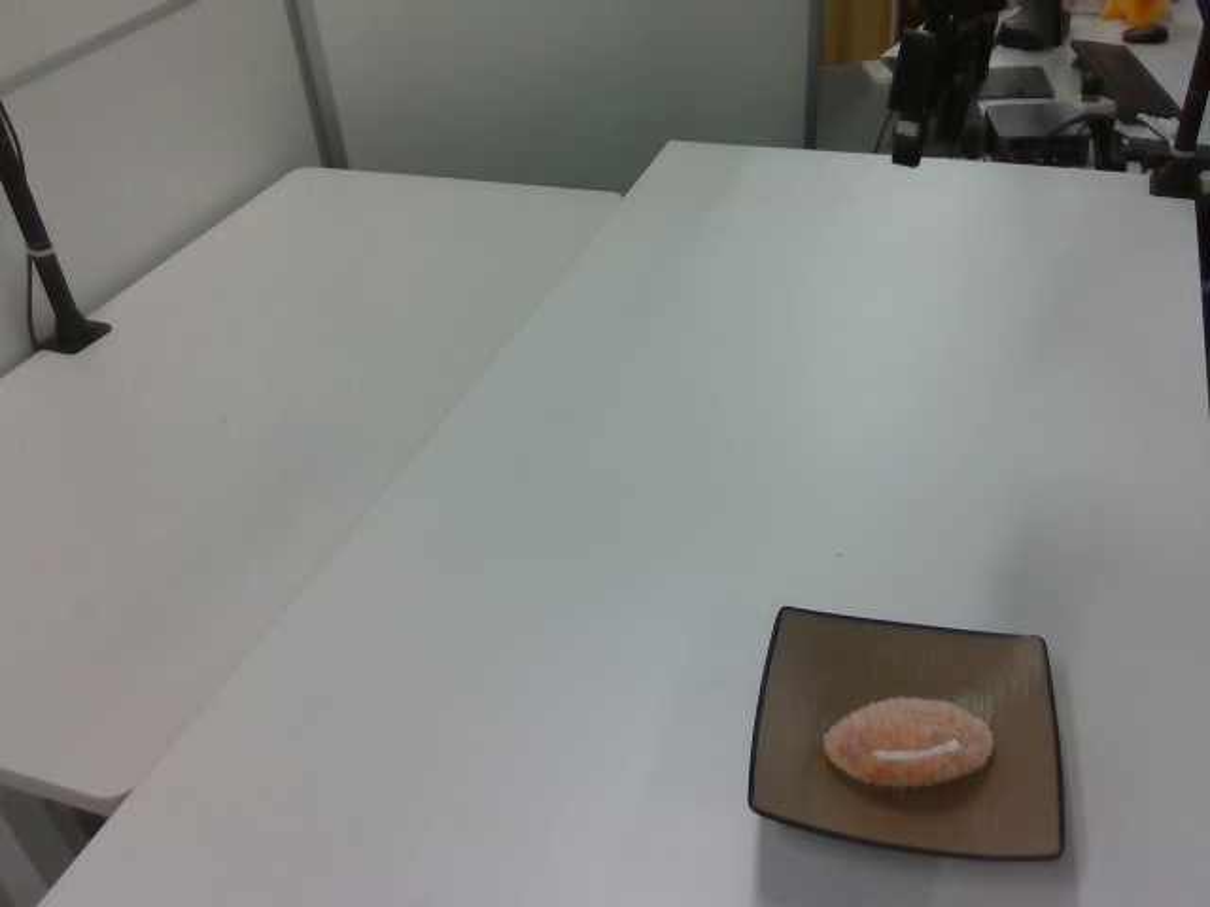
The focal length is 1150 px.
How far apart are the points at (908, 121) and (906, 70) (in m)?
0.043
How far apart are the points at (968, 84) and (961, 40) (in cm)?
6.6
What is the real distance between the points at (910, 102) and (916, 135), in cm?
3.3
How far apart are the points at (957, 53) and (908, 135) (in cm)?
6.9
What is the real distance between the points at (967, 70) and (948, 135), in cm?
5.9
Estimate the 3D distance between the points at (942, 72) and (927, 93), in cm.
3.5
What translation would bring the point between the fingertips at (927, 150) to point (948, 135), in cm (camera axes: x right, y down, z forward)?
2.6, -2.0, 2.8
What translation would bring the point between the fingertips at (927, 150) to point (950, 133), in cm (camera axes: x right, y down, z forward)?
2.7, -2.2, 2.7
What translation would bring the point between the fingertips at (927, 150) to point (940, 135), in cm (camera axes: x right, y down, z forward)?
2.0, -2.1, 3.2
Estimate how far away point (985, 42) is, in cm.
94.8
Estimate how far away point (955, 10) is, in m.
0.861
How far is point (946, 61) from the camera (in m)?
0.886
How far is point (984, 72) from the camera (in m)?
0.965
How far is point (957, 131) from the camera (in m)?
0.977
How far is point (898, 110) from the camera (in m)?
0.879
